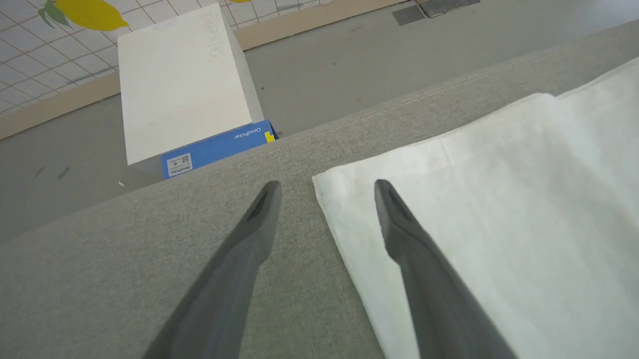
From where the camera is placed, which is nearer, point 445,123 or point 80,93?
point 445,123

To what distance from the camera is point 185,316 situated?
0.189ft

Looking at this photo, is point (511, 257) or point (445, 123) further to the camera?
point (445, 123)

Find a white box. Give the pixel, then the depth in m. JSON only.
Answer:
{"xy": [180, 85], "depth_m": 0.445}

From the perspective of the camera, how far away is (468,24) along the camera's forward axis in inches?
24.06

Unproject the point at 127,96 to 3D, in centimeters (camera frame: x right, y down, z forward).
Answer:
(-35.7, -14.1, 44.7)

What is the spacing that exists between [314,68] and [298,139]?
495 millimetres

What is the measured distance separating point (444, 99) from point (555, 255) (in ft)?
0.38

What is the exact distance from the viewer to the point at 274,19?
0.57m

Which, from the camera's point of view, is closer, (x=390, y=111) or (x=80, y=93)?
(x=390, y=111)

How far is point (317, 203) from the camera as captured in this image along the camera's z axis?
15.2cm

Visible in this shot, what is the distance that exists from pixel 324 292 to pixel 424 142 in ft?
0.36

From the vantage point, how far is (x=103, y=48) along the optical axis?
1.614 feet

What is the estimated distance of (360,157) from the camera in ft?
0.54

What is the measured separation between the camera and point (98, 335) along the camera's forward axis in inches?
5.50

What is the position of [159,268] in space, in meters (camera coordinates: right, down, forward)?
(-0.098, 0.060, 0.149)

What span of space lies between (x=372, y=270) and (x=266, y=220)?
74 millimetres

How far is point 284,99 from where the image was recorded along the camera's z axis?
1.946ft
